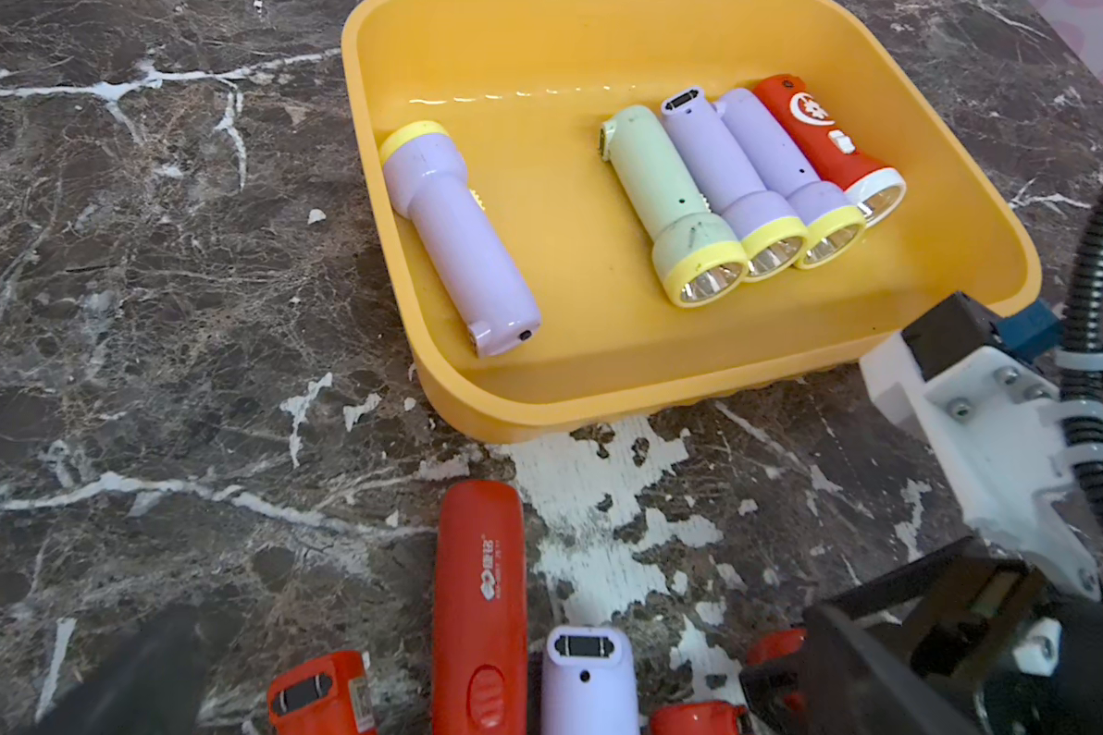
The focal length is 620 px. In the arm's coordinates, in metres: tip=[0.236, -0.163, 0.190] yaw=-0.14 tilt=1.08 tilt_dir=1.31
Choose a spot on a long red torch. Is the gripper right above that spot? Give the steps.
Long red torch: pixel (475, 693)
Going straight down, the gripper lands at: (397, 696)
Gap right in the picture ≈ 0.023 m
Gap up in the picture ≈ -0.001 m
Picture right, in the arm's axes = (cos(yaw), sin(yaw)) = (cos(-0.14), sin(-0.14)) = (0.990, -0.140)
Picture up, in the arm's axes = (-sin(yaw), cos(yaw)) = (0.140, 0.990)
Move = gap right * picture right + gap up * picture up = 0.023 * (0.990, -0.140) + (-0.001) * (0.140, 0.990) = (0.023, -0.004) m
Target = tip + move = (0.236, -0.163) + (0.023, -0.004) = (0.259, -0.167) m
Distance to move = sqrt(0.023^2 + (-0.004)^2) = 0.023 m
Lined up (within 0.02 m)? 0.023 >= 0.02, so no
